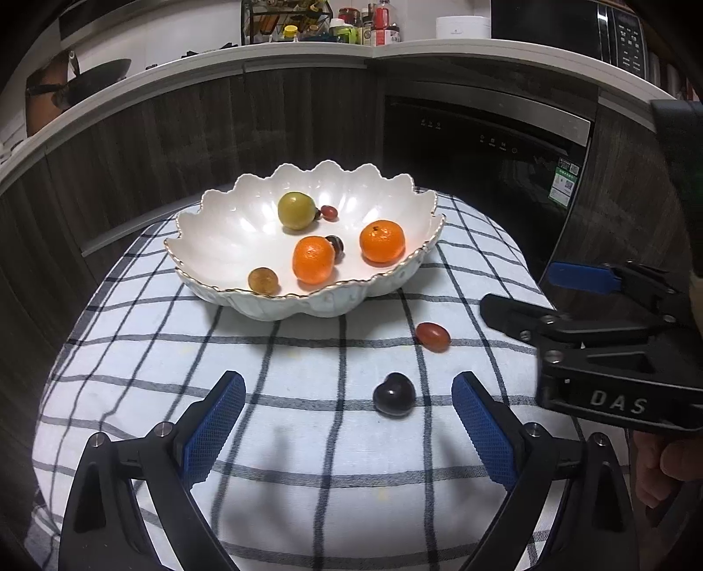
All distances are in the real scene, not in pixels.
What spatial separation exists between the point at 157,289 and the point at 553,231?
63.3cm

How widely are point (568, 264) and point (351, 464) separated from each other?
19.4 centimetres

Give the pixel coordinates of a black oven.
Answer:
(483, 145)

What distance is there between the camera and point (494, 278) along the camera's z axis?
263mm

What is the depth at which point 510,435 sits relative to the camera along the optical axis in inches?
2.56

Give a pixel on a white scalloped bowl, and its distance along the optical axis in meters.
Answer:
(211, 229), 0.285 meters

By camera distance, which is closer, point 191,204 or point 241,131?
point 241,131

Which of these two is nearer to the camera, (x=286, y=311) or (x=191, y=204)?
(x=286, y=311)

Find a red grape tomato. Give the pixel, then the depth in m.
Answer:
(433, 336), 0.199 m

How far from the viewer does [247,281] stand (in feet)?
0.840

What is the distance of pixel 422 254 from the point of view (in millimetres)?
193

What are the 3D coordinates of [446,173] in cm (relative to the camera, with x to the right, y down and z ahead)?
(24.4, -31.2, 58.6)

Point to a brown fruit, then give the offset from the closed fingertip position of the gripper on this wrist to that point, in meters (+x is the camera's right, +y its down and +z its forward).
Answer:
(262, 280), offset (-0.075, -0.051, 0.099)

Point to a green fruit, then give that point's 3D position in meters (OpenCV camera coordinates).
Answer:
(297, 210), at (-0.060, -0.104, 0.301)

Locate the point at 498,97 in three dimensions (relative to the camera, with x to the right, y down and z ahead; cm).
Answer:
(29.4, -39.3, 35.4)

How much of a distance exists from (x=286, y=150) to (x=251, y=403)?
0.701 meters

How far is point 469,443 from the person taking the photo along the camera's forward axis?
14.4 cm

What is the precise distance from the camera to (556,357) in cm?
6.3

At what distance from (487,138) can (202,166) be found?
2.253 ft

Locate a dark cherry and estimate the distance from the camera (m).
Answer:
(394,394), 0.156 m

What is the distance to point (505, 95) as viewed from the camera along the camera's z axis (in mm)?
339

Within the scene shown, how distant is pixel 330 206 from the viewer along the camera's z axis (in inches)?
13.60
